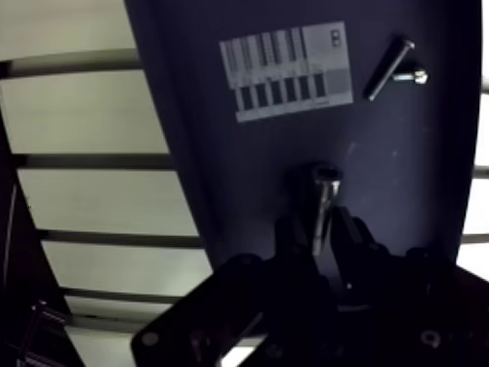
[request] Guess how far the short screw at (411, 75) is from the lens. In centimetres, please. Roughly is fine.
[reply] about 14 centimetres
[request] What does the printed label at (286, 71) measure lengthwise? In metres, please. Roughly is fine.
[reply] about 0.05 metres
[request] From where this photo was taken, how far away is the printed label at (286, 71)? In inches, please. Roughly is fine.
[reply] about 6 inches
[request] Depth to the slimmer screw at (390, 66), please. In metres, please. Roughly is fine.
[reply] about 0.14 metres
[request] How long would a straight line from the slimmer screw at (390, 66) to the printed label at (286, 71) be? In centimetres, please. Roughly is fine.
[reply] about 4 centimetres
